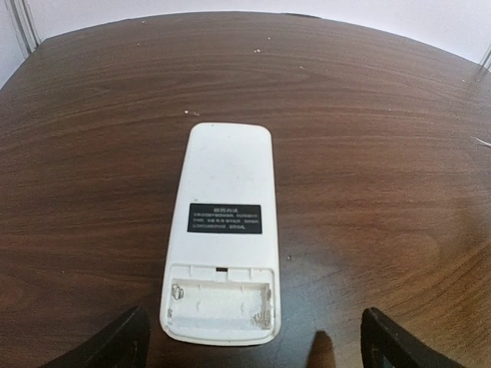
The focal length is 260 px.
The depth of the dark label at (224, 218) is 12.6 centimetres.
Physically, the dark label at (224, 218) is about 3.6 centimetres in length.
